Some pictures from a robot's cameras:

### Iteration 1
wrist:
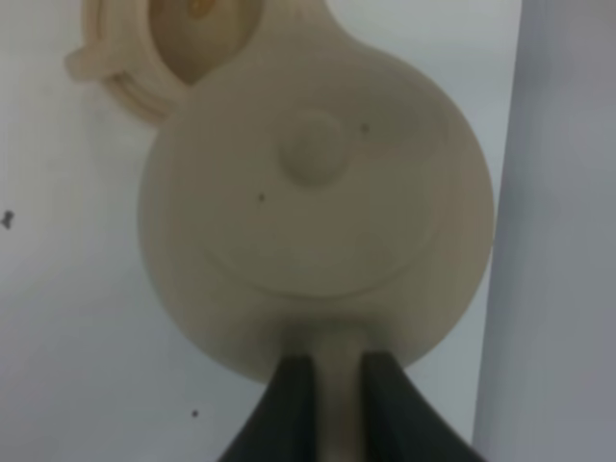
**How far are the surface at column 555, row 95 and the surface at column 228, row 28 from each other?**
about 0.23 m

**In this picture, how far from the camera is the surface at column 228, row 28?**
about 0.23 m

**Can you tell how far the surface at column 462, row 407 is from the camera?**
about 0.41 m


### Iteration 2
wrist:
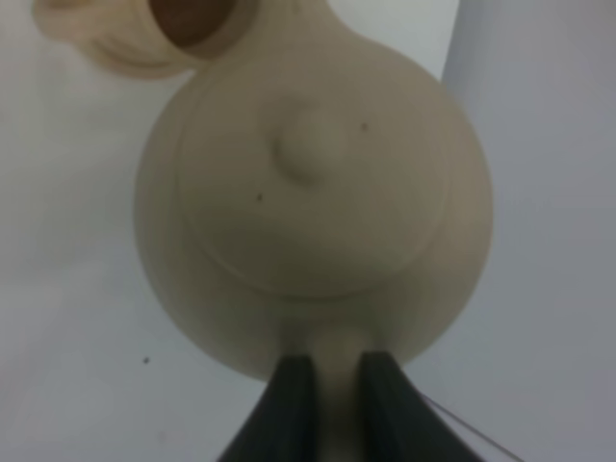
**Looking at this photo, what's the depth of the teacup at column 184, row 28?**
about 0.20 m

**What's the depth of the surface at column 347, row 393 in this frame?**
about 0.11 m

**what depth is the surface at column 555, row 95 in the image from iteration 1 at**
about 0.37 m

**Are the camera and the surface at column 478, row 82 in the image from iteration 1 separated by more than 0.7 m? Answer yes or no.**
no

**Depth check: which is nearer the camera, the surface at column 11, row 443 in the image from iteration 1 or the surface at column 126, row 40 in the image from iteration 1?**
the surface at column 126, row 40 in the image from iteration 1

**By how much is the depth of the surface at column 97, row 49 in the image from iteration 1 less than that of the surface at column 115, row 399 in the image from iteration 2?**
0.09 m

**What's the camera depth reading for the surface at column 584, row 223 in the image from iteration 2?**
about 0.36 m

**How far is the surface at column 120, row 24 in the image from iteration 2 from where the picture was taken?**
about 0.16 m

